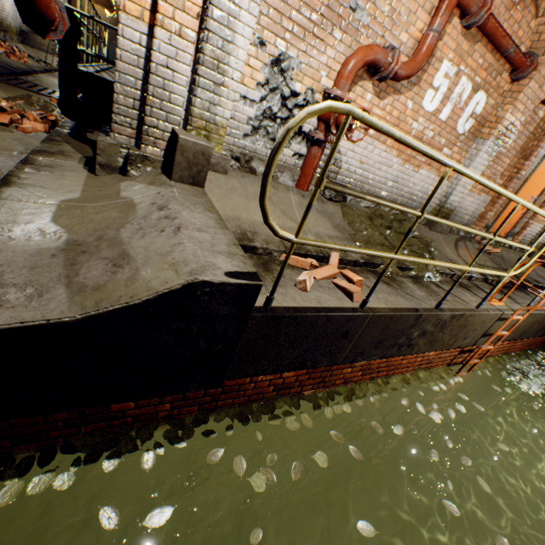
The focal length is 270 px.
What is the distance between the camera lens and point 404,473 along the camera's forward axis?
21.0 ft

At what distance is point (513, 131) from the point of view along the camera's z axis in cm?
529

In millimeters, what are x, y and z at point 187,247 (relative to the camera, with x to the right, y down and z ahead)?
(-540, -160, 1736)

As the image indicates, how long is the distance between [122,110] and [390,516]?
8.33 m

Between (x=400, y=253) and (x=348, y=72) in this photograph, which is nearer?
(x=348, y=72)

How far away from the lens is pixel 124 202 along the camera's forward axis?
95.3 inches

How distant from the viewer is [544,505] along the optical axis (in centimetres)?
761

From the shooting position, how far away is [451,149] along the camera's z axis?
490 centimetres

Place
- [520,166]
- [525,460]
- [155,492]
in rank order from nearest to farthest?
[155,492] → [520,166] → [525,460]

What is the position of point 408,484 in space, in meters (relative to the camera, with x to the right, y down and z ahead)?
(3.14, 4.89, 6.29)

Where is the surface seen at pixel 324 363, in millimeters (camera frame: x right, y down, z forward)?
(498, 877, 2635)

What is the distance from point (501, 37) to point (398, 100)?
1.62 meters

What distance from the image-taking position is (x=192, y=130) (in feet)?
9.74

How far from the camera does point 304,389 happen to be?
2.94m

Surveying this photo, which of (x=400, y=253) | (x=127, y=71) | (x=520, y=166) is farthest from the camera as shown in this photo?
(x=520, y=166)

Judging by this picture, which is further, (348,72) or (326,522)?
(326,522)

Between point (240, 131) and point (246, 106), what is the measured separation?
0.89 feet

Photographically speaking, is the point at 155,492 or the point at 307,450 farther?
the point at 307,450

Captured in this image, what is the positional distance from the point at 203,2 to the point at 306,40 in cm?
115

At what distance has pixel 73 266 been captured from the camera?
164 centimetres

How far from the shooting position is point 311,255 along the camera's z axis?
116 inches

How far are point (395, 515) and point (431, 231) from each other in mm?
5974

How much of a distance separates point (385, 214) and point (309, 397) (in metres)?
3.17
